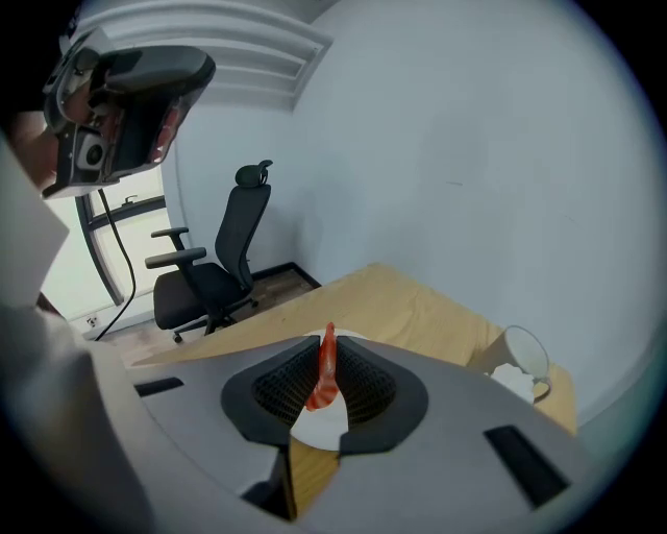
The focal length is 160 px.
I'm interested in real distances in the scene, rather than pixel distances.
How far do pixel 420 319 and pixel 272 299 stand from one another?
49.21 inches

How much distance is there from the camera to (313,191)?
3.516ft

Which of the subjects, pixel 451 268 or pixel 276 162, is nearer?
pixel 451 268

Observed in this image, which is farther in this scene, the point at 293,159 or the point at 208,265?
the point at 293,159

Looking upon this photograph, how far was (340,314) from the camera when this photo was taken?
0.279 metres

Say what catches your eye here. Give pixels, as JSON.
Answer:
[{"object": "cup", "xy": [521, 363]}, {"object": "plate", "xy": [320, 426]}, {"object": "shrimp", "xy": [324, 382]}]

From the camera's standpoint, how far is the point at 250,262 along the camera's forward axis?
135.2 cm

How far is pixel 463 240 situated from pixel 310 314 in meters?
0.575

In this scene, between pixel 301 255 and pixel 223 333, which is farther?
pixel 301 255

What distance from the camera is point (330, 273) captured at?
3.844ft

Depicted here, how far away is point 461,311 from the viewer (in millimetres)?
304

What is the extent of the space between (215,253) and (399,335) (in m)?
1.394

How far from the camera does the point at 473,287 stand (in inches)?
18.55

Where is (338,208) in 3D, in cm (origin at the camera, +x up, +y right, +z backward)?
(33.6, 3.1, -92.2)

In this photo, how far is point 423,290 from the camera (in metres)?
0.356

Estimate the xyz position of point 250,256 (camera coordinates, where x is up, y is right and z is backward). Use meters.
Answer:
(0.068, -0.745, -1.329)

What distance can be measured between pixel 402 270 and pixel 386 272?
0.349 meters

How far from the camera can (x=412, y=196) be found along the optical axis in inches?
22.68
